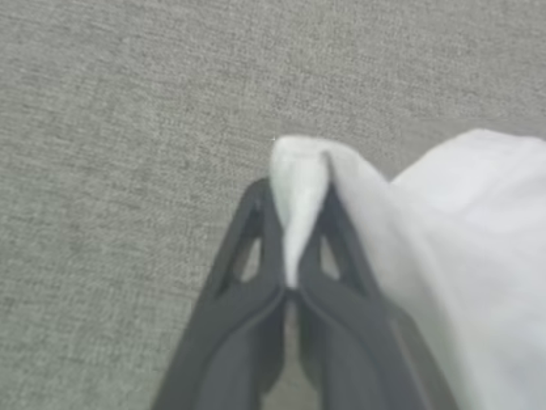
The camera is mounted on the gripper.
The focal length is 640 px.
Question: Depth to point (197, 118), please. No need to be exact.
Answer: about 18 centimetres

Question: Where along the depth axis is point (502, 63), counting from the camera? No need to be exact.
Answer: about 21 centimetres

Question: Which is closer to the camera if you compare point (8, 72) and point (195, 402)?
Answer: point (195, 402)

Question: Estimate the distance between the camera and point (29, 368). No need to be exact.
Answer: about 14 centimetres

Question: Give me the range from the camera to point (108, 205). No need to be exact.
Answer: about 16 centimetres

Question: i need the depth for point (190, 208)
No need to be exact.
Answer: about 16 centimetres

